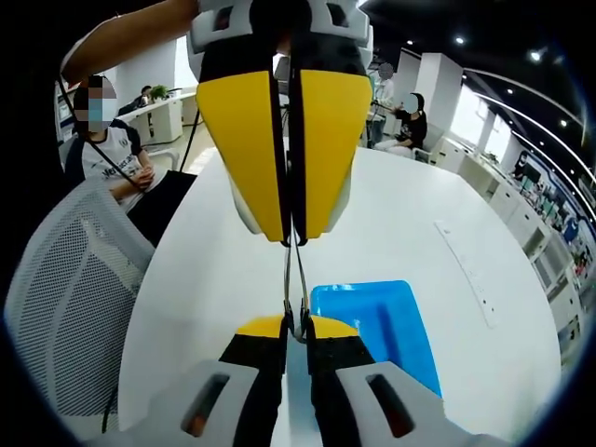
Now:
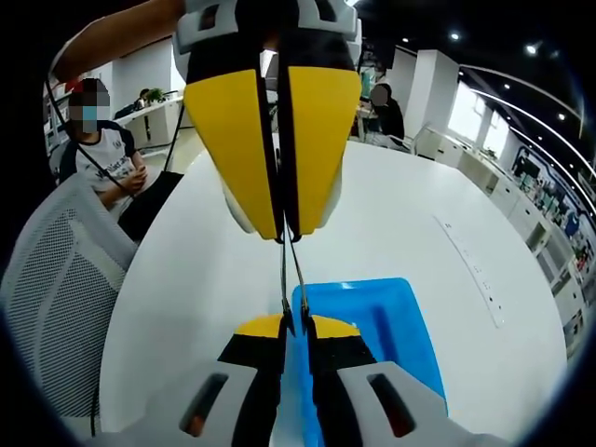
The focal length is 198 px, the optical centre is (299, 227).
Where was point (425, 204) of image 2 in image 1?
[425, 210]
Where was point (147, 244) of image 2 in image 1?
[163, 246]
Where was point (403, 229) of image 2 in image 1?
[404, 235]
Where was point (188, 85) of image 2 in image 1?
moved
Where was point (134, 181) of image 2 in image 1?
[141, 180]
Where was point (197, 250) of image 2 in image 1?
[211, 253]
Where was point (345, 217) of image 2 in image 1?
[350, 222]
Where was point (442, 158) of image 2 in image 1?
[444, 161]
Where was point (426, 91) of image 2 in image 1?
[430, 94]
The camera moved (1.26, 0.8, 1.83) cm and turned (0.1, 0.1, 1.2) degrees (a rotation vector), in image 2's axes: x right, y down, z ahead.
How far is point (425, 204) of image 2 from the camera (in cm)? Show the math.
In image 1: (425, 210)
Lens distortion: too large to triangulate
Estimated depth ≈ 41.8 cm
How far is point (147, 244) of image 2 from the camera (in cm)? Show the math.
In image 1: (163, 246)
Lens distortion: too large to triangulate
Estimated depth ≈ 23.4 cm
